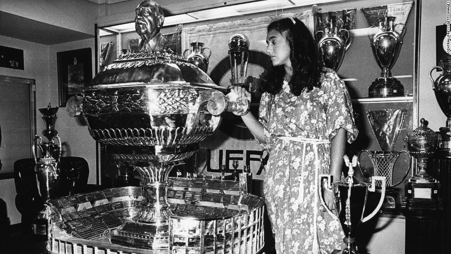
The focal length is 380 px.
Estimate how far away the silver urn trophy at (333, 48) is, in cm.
212.3
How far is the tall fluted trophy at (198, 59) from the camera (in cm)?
256.2
